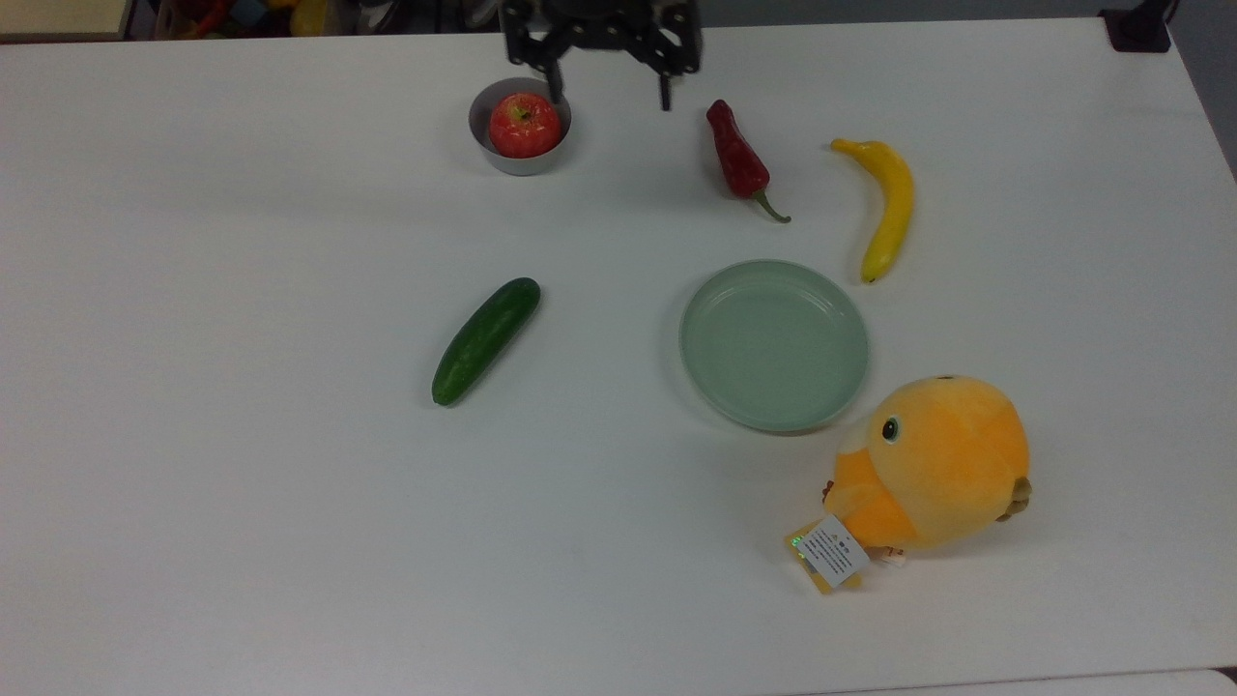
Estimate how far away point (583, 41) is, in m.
0.652
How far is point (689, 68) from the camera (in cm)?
65.5
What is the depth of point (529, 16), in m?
0.647
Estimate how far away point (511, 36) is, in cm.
65.9
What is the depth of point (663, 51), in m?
0.672
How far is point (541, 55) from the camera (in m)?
0.671
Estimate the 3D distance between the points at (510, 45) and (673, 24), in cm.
13.1
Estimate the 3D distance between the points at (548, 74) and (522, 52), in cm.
2.8
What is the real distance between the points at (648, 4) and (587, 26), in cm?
4.9
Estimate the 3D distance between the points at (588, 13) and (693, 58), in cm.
9.5
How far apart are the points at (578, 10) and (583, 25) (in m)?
0.037
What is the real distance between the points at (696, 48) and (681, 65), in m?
0.020
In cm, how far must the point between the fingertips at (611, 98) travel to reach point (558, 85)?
4.5
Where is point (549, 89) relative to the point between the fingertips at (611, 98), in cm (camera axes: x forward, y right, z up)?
-1.2, -5.0, 0.4
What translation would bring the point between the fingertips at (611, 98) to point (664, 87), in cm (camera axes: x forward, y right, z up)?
-3.6, 4.2, -0.2
